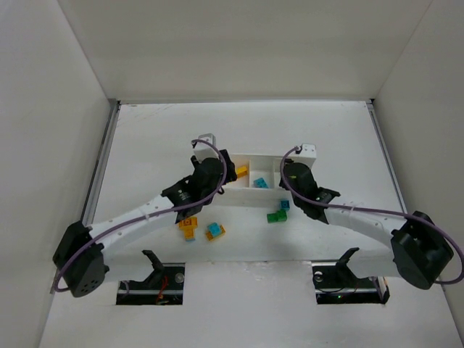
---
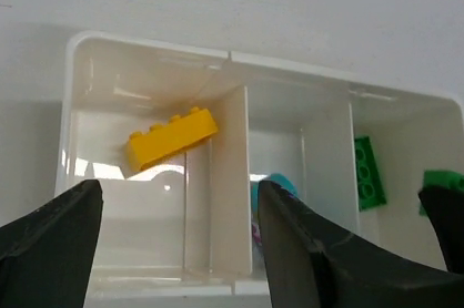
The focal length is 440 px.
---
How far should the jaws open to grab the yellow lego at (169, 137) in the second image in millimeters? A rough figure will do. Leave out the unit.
24

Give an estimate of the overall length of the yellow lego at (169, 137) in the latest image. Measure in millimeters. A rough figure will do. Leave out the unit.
69

